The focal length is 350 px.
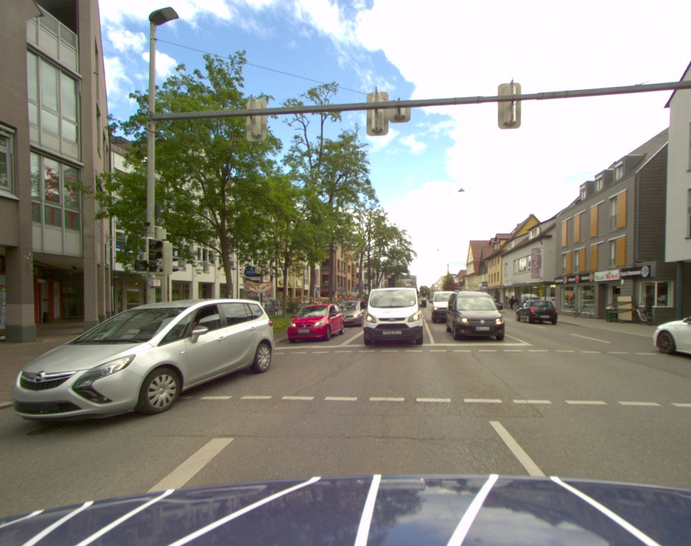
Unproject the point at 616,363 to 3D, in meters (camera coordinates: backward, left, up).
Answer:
(-8.06, -6.99, -2.32)

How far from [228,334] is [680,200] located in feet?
70.3

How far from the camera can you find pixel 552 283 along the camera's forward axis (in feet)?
110

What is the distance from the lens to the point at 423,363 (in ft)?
28.7

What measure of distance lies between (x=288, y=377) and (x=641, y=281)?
2171 cm

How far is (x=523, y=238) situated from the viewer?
45.3 metres

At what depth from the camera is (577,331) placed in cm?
1660

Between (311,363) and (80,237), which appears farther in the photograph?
(80,237)

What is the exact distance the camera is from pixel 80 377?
4.54 meters

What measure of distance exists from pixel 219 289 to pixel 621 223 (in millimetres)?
32170

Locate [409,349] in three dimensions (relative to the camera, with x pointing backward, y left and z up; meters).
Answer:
(-11.39, -2.22, -2.60)

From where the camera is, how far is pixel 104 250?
800 inches

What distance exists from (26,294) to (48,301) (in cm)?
1042

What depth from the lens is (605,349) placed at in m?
10.6

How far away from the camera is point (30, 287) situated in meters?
13.1

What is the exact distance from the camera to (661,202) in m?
18.9

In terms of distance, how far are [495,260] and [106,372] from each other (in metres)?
60.2

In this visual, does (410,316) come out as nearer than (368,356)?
No

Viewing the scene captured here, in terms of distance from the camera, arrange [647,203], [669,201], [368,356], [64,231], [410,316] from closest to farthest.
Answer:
[368,356]
[410,316]
[64,231]
[669,201]
[647,203]

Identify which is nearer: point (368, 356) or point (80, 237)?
point (368, 356)

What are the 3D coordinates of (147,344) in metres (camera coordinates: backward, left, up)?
(-5.66, 3.06, -1.14)

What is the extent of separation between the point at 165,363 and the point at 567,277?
31.9 meters

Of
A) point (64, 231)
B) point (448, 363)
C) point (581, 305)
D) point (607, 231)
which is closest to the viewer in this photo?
point (448, 363)
